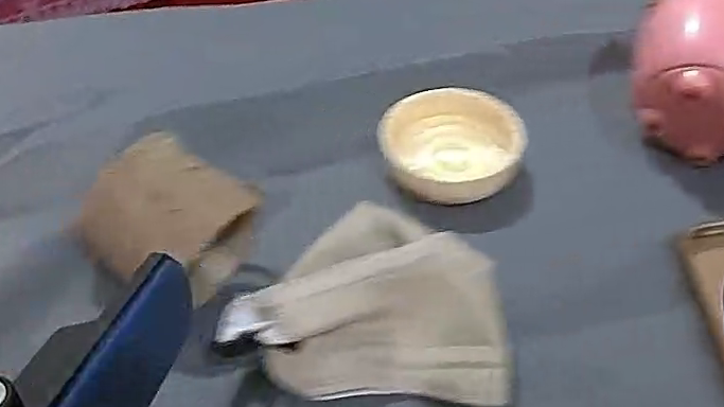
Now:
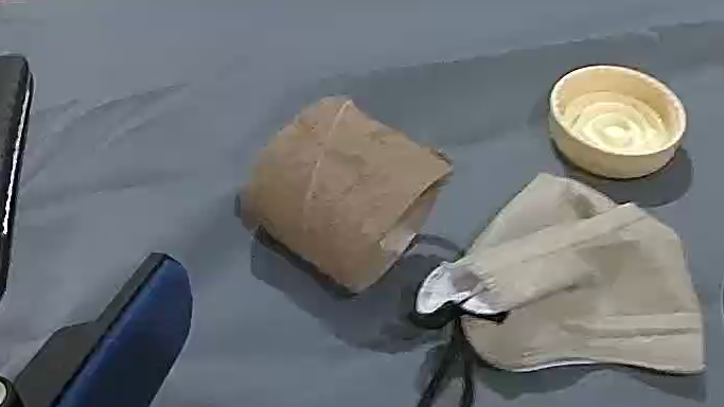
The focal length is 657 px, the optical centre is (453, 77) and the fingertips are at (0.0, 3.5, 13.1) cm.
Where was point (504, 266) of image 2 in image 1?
[299, 297]
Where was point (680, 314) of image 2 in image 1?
[481, 347]
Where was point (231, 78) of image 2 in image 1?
[94, 113]
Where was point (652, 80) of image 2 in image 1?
[493, 101]
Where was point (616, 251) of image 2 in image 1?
[418, 282]
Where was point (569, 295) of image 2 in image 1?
[367, 325]
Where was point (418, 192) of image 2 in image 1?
[221, 225]
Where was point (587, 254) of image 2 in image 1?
[385, 286]
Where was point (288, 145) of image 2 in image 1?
[111, 182]
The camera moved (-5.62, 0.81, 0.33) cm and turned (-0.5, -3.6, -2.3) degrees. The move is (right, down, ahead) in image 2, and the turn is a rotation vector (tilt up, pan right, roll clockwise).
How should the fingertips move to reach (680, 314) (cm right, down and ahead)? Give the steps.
Same point in image 1: (481, 347)
Lens distortion: too large to triangulate
Depth ≈ 20.1 cm
Right of the camera ≈ 7.6 cm
Down from the camera ≈ 8.0 cm
From the fingertips = (right, down, depth) - fingertips = (7.6, 8.0, 20.1) - (0.0, 3.5, 13.1) = (7.6, 4.5, 7.0) cm
Between the fingers? no
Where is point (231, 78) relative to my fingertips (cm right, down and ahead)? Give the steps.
Same point in image 1: (94, 113)
Lens distortion: too large to triangulate
Depth ≈ 30.4 cm
Right of the camera ≈ -10.7 cm
Down from the camera ≈ 0.1 cm
From the fingertips = (right, down, depth) - fingertips = (-10.7, 0.1, 30.4) - (0.0, 3.5, 13.1) = (-10.7, -3.4, 17.3) cm
Between the fingers? no
